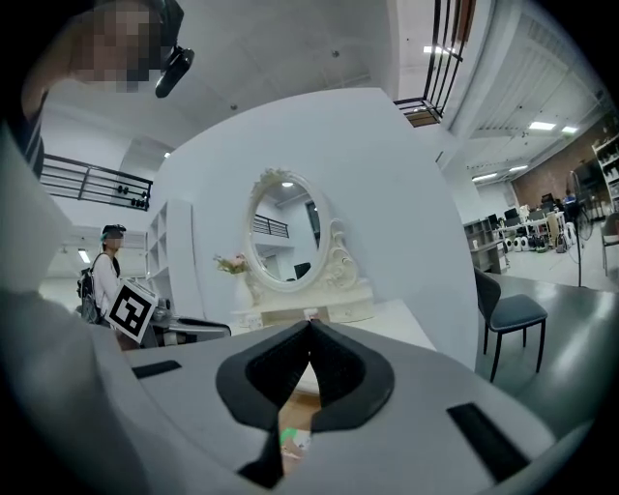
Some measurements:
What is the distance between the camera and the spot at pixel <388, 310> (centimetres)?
49.8 cm

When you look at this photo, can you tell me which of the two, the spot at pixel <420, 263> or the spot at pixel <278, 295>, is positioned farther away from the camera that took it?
the spot at pixel <278, 295>

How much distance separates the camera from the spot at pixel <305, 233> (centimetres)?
75.6 cm

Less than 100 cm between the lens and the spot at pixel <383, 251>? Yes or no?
yes

